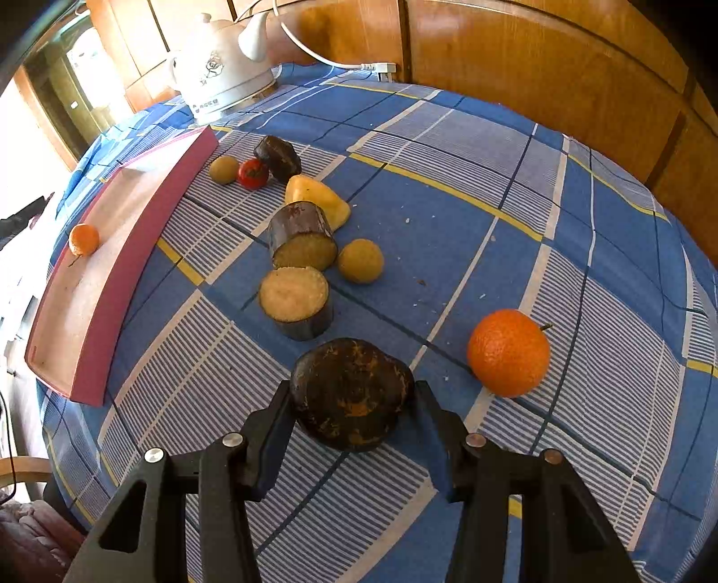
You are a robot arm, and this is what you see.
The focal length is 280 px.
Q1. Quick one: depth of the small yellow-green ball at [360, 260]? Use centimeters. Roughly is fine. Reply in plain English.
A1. The small yellow-green ball at [360, 260] sits about 14 cm away.

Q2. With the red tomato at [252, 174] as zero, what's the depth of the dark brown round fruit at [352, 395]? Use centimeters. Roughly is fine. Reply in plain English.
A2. Just about -8 cm.

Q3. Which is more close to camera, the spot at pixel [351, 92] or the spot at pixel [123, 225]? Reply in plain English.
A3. Closer: the spot at pixel [123, 225]

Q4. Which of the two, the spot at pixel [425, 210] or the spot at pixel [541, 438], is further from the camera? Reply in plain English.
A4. The spot at pixel [425, 210] is farther.

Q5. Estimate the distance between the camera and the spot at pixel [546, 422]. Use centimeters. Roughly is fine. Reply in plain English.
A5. The spot at pixel [546, 422] sits about 11 cm away.

